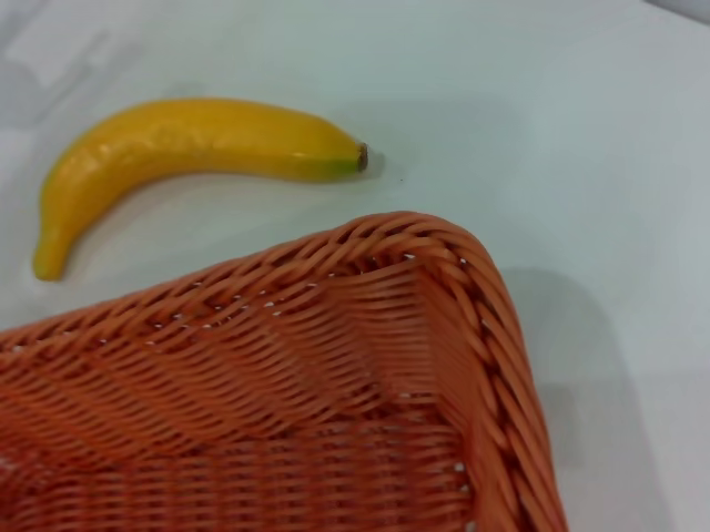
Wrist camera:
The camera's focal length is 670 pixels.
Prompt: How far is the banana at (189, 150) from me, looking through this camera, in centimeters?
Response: The depth is 35.3 cm.

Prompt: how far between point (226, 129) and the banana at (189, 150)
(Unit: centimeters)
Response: About 2.5 cm.

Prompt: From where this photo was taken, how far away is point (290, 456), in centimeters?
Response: Around 29.6 cm.

